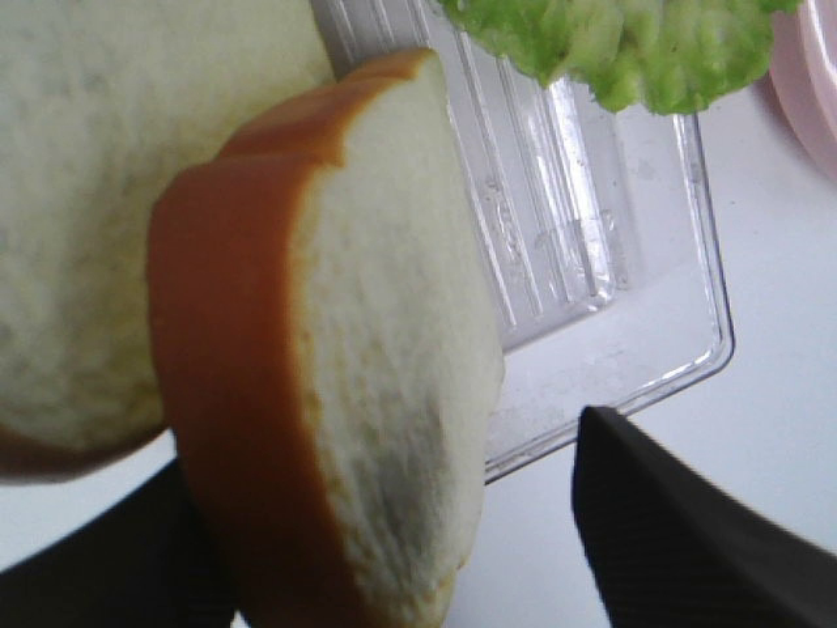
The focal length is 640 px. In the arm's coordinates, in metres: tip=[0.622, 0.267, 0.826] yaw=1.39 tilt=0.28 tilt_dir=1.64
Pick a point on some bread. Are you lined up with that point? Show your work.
Bread: at (123, 92)
Spot straight below the gripper: (333, 298)
Gap right in the image ≈ -0.045 m
Gap up in the image ≈ 0.064 m
Image right, in the arm's axes = (cos(yaw), sin(yaw)) = (cos(1.39), sin(1.39)) = (0.180, 0.984)
Image up, in the arm's axes = (-sin(yaw), cos(yaw)) = (-0.984, 0.180)
Move = gap right × image right + gap up × image up = -0.045 × (0.180, 0.984) + 0.064 × (-0.984, 0.180) = (-0.071, -0.033) m
Goal = tip + move = (0.622, 0.267) + (-0.071, -0.033) = (0.551, 0.234) m
Length of the move = √((-0.071)² + (-0.033)²) = 0.078 m
Lined up (within 0.02 m)? 0.078 ≥ 0.02, so no
